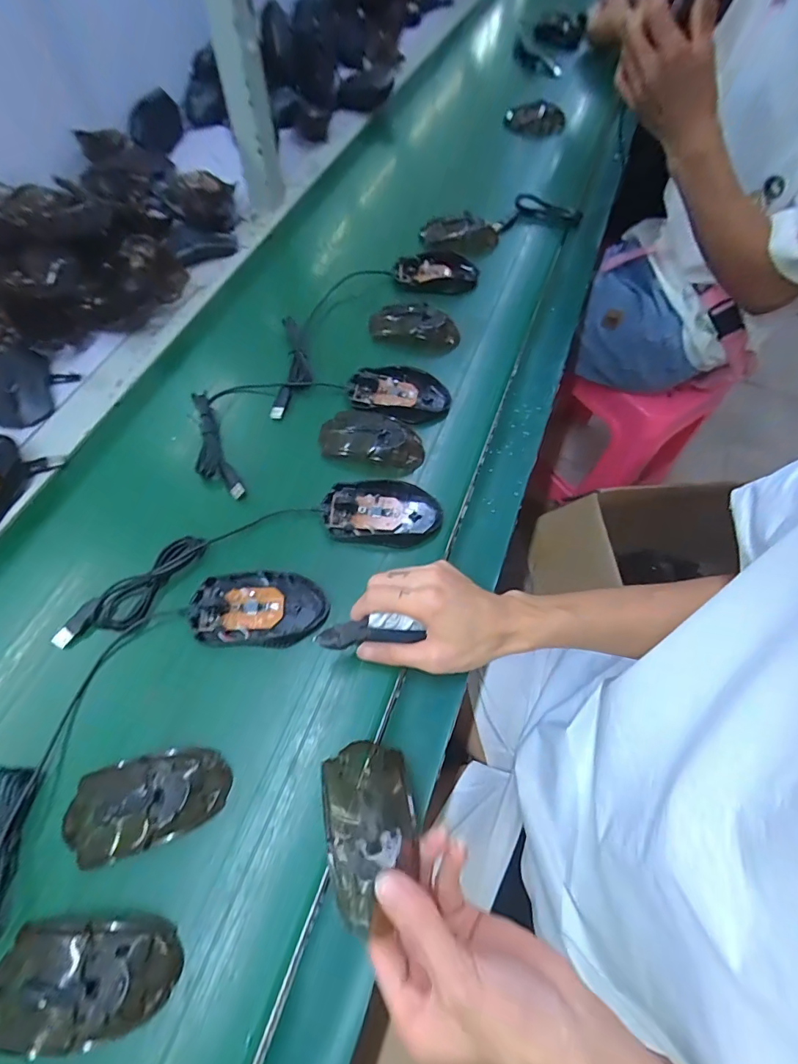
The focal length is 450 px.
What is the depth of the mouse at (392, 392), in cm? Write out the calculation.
Endpoints: (350, 378), (450, 407)
Physical size ≈ 11.6 cm
Size in pixels = √((450 - 350)² + (407 - 378)²) = 104 px
Distance from the camera = focal length × physical size / size in pixels = 450 × 11.6 / 104 = 50.2 cm
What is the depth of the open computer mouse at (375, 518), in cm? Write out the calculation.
Endpoints: (322, 506), (443, 518)
Physical size ≈ 11.8 cm
Size in pixels = √((443 - 322)² + (518 - 506)²) = 122 px
Distance from the camera = focal length × physical size / size in pixels = 450 × 11.8 / 122 = 43.5 cm
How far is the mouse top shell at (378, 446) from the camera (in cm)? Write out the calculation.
Endpoints: (320, 430), (425, 455)
Physical size ≈ 11.3 cm
Size in pixels = √((425 - 320)² + (455 - 430)²) = 108 px
Distance from the camera = focal length × physical size / size in pixels = 450 × 11.3 / 108 = 47.1 cm
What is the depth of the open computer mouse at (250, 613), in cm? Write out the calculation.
Endpoints: (188, 610), (329, 610)
Physical size ≈ 12.1 cm
Size in pixels = 329 - 188 = 141 px
Distance from the camera = focal length × physical size / size in pixels = 450 × 12.1 / 141 = 38.6 cm
